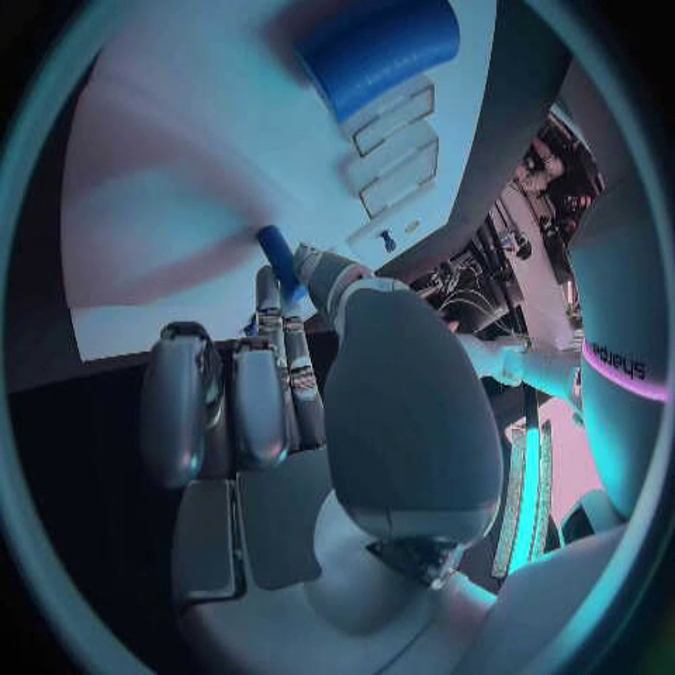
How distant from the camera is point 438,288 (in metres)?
1.48

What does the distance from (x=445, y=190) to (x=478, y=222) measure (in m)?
0.33

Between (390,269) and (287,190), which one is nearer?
(287,190)

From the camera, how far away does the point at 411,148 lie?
0.10 meters

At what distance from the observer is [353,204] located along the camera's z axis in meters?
0.16

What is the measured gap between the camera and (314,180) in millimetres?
115

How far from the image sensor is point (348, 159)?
0.362 ft

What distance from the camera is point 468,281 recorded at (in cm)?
133.2

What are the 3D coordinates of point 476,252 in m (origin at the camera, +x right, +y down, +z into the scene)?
(0.553, -0.265, 0.586)

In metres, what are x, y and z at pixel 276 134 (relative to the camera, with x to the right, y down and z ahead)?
(-0.030, -0.086, 0.075)

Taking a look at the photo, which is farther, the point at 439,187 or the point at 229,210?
the point at 439,187

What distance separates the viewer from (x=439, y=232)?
32.3cm

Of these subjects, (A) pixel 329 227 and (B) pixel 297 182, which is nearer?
(B) pixel 297 182

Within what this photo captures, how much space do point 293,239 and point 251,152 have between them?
8.4 centimetres

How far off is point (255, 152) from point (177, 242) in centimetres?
6.9

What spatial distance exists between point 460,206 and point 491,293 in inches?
58.89

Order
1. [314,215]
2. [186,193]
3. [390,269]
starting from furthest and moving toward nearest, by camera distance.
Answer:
[390,269] > [314,215] > [186,193]

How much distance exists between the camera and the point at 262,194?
0.10 metres

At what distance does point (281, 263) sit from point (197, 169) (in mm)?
73

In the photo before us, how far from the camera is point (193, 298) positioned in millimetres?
148

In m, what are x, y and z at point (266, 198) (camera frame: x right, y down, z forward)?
(-0.045, -0.074, 0.109)

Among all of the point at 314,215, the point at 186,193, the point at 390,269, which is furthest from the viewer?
the point at 390,269

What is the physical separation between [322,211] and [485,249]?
2.257ft
